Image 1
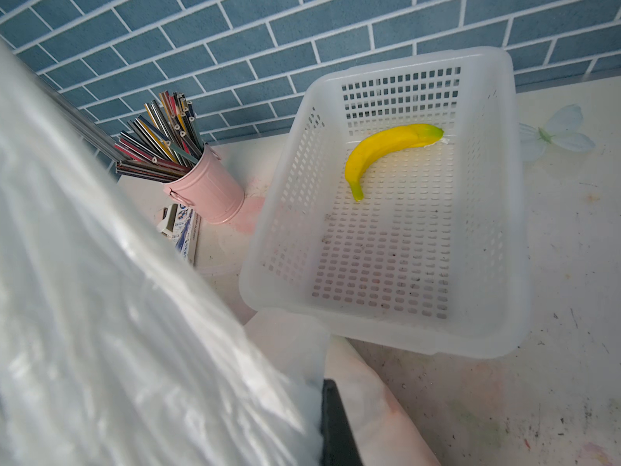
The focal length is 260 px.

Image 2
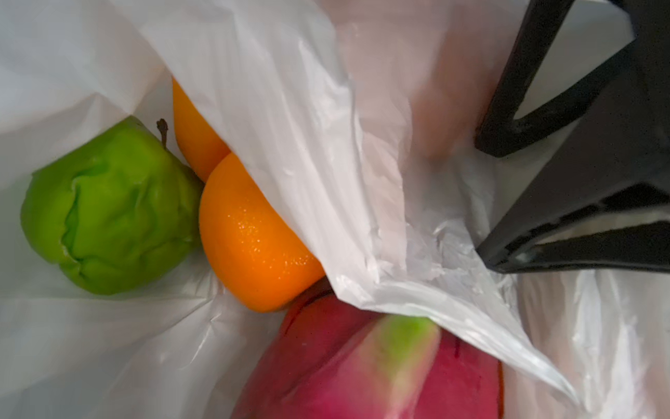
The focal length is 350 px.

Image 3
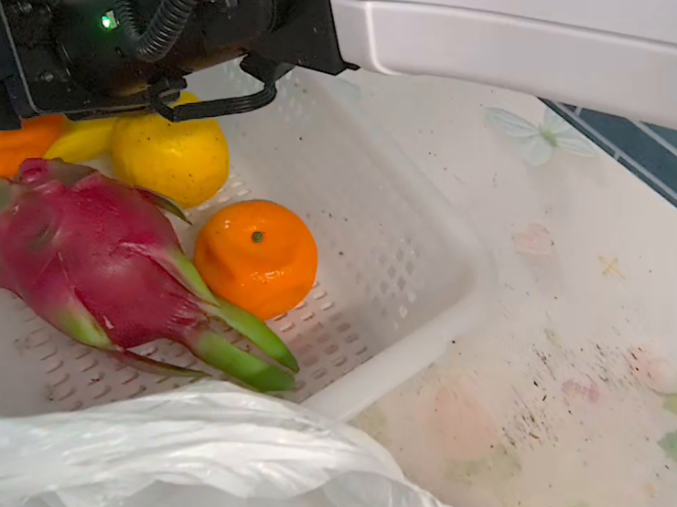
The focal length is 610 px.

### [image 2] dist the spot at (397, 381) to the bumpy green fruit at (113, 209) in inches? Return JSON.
{"estimate_in": 4.0}

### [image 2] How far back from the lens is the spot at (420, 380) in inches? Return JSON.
{"estimate_in": 3.6}

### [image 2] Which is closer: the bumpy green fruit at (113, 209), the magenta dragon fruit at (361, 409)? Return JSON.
{"estimate": "magenta dragon fruit"}

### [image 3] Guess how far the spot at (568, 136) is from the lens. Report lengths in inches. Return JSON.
{"estimate_in": 23.3}

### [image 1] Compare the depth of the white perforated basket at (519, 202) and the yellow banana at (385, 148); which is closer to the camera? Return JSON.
{"estimate": "white perforated basket"}

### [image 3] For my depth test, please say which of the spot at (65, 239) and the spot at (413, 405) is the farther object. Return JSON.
{"estimate": "spot at (413, 405)"}

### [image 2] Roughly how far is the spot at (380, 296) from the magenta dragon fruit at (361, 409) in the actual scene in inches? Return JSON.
{"estimate_in": 1.1}

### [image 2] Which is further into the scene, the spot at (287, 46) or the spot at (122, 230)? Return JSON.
{"estimate": "spot at (122, 230)"}

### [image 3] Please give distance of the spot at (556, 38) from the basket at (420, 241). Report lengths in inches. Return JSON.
{"estimate_in": 8.4}

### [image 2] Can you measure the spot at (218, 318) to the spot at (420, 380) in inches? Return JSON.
{"estimate_in": 4.2}

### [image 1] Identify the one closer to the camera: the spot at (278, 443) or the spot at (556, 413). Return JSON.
{"estimate": "spot at (278, 443)"}

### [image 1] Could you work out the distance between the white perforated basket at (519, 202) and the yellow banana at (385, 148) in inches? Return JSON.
{"estimate_in": 8.4}

